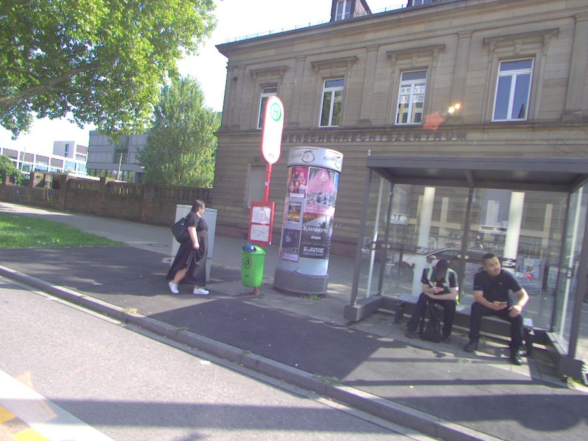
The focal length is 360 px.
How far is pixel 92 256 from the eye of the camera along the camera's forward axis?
892 centimetres

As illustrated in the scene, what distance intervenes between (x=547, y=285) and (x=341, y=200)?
772 cm

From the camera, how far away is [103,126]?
23.7 meters

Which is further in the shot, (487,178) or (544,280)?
(544,280)

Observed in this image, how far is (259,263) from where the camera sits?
6415mm

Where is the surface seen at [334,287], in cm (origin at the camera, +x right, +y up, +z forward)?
(97, -154, 861)

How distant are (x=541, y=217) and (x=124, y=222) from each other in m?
20.6

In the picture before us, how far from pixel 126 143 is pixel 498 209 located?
255 ft

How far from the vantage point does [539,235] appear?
12.4 m

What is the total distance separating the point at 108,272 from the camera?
7.31 meters

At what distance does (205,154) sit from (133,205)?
16.5 meters

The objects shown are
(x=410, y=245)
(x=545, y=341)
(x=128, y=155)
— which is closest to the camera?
(x=545, y=341)

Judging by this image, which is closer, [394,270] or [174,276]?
[174,276]

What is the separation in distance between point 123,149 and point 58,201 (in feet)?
183

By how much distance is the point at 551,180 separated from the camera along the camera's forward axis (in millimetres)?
5619

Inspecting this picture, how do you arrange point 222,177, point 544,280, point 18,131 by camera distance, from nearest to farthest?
1. point 544,280
2. point 222,177
3. point 18,131

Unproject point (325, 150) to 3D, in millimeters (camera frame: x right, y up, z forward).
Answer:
(600, 1276, 6984)

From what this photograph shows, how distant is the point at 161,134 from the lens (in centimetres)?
3874

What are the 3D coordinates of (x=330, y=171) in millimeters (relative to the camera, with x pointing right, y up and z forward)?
(692, 903, 7059)

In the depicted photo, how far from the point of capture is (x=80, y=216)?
886 inches

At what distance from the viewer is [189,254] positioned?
5934 mm

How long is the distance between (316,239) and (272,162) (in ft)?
5.47
